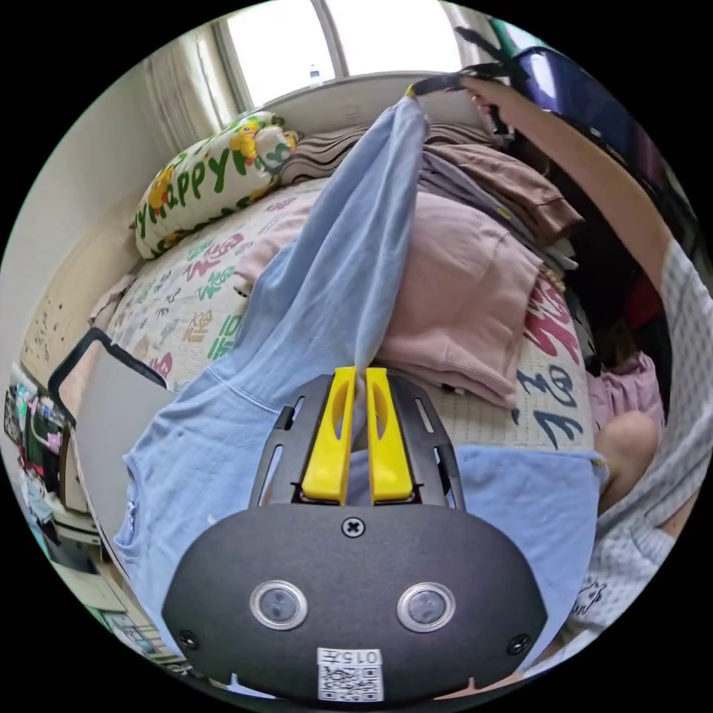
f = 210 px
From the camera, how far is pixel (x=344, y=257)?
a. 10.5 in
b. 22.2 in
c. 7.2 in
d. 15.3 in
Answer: c.
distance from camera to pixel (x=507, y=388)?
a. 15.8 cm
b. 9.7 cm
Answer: a.
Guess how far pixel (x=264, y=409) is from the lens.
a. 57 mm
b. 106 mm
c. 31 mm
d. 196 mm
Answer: d.
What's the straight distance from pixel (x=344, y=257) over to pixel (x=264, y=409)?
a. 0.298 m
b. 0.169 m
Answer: b.
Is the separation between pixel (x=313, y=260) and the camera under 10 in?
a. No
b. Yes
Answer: b.
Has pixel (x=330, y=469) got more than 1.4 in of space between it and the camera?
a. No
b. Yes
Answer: b.
